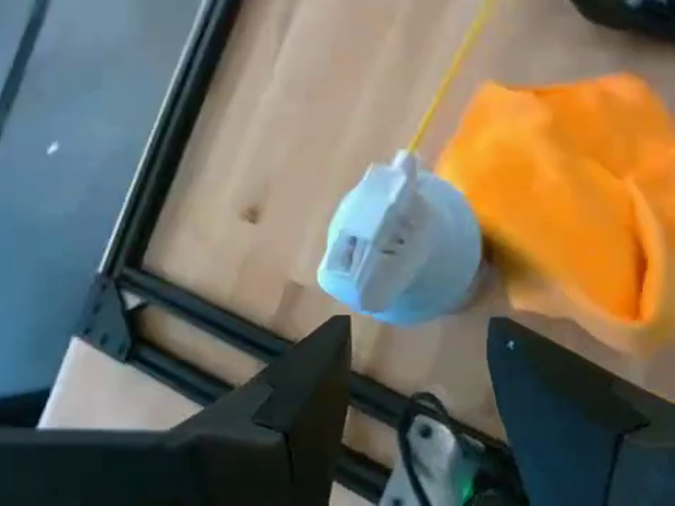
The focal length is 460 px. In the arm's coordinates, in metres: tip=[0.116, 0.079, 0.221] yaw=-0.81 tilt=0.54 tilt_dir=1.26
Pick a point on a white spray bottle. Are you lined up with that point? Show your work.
White spray bottle: at (394, 260)
Spot straight below the gripper: (478, 318)
Error right in the image: about -0.015 m
Error up in the image: about 0.022 m
Image right, in the arm's axes = (cos(yaw), sin(yaw)) = (cos(-0.81), sin(-0.81)) = (0.689, -0.724)
Image up, in the arm's axes = (-sin(yaw), cos(yaw)) = (0.724, 0.689)
Move = error right * image right + error up * image up = -0.015 * (0.689, -0.724) + 0.022 * (0.724, 0.689) = (0.006, 0.026) m
Target = tip + move = (0.116, 0.079) + (0.006, 0.026) = (0.122, 0.105) m
Distance to move = sqrt(0.006^2 + 0.026^2) = 0.027 m
Lined up (within 0.02 m)? 0.027 >= 0.02, so no
